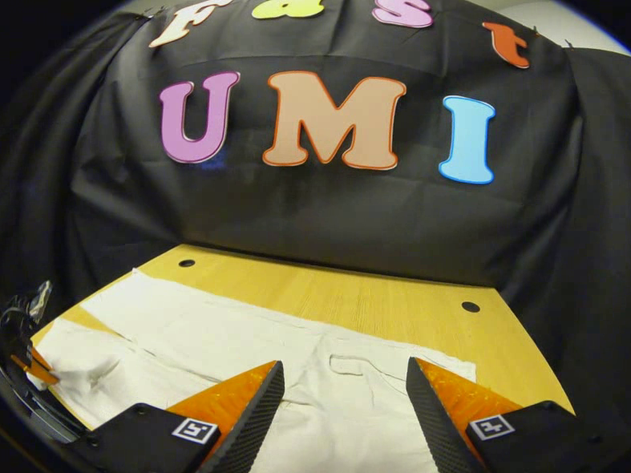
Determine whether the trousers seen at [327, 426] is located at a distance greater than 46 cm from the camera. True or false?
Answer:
False.
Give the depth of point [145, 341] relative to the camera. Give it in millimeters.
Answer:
385 mm from the camera.
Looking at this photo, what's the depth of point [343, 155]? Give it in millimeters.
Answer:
Depth: 631 mm.
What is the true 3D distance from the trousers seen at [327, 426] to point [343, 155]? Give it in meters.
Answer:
It's about 0.650 m.
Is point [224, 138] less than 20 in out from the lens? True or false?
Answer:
False.
